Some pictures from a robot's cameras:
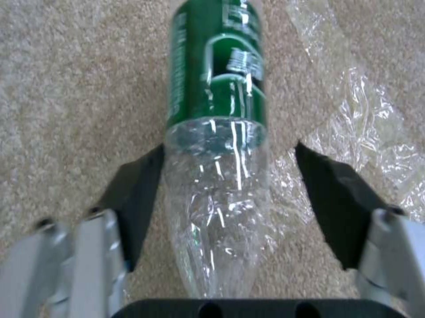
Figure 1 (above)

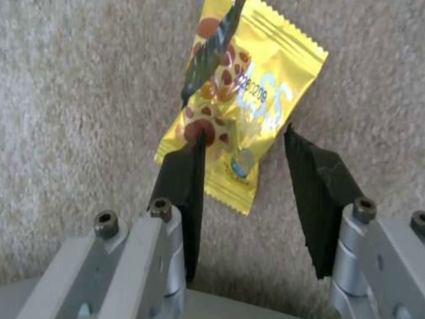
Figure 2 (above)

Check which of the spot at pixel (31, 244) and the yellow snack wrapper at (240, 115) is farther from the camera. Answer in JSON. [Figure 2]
{"value": "spot at pixel (31, 244)"}
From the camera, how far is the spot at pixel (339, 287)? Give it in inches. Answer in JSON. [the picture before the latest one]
{"value_in": 6.4}
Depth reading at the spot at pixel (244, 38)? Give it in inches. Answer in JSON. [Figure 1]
{"value_in": 4.6}
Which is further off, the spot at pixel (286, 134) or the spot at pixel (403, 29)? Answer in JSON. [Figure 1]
{"value": "spot at pixel (403, 29)"}
